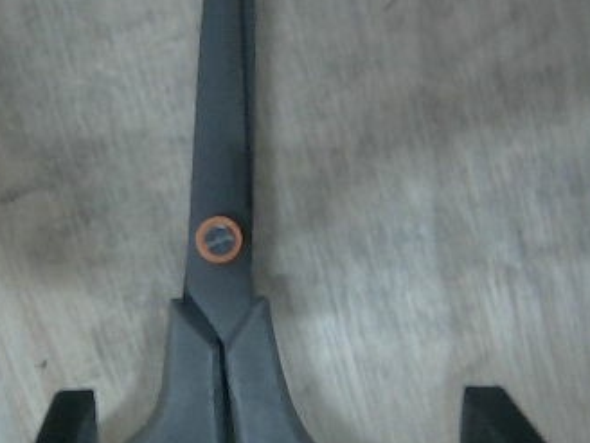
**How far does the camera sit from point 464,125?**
7.4in.

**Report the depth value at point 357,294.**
7.7in.

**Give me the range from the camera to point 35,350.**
7.8in.

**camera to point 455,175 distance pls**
7.5in.

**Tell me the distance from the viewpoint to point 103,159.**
7.4in.

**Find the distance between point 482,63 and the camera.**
7.3in.

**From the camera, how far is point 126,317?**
7.7in.

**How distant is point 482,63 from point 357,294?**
2.3in.

